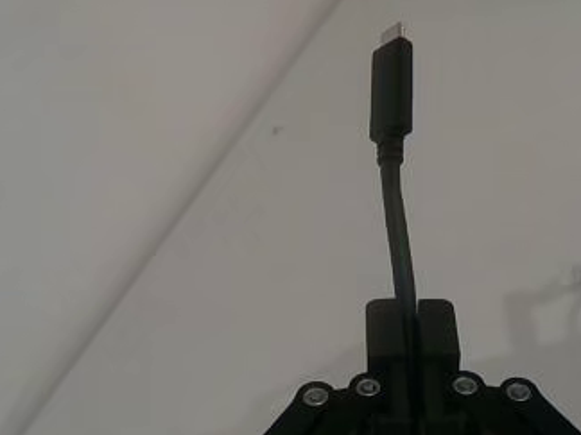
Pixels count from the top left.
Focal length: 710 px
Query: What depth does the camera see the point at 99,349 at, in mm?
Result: I'd say 464 mm.
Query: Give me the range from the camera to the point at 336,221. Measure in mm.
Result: Roughly 451 mm.
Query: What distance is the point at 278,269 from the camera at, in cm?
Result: It's roughly 44.0 cm from the lens.
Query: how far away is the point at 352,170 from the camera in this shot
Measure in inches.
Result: Somewhere near 19.1 in.
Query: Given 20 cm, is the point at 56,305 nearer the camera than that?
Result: No
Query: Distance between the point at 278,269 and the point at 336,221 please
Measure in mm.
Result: Approximately 48 mm.
